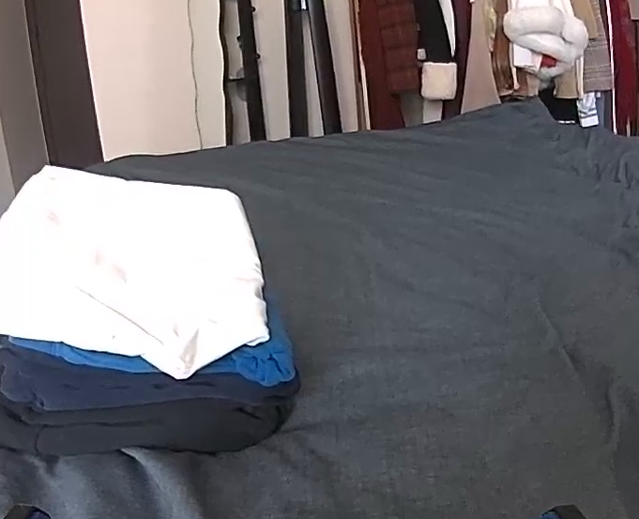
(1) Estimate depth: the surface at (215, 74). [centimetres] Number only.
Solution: 199.3
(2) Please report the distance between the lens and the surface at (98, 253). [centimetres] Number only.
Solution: 44.8
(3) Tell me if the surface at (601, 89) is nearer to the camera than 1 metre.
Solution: nope
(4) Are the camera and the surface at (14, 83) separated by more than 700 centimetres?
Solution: nope
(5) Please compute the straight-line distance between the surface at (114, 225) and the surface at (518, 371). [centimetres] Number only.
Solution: 38.0
